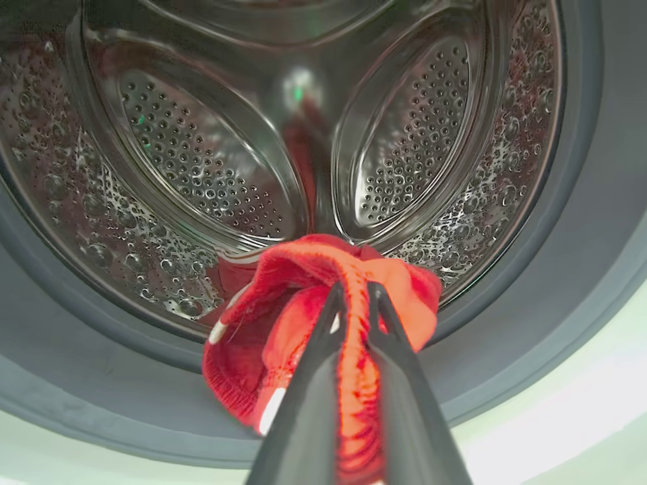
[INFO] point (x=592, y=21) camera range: 4.2 inches
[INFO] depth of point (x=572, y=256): 5.3 inches
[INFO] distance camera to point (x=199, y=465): 7.1 inches
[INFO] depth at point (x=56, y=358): 6.4 inches
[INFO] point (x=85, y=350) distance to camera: 7.0 inches
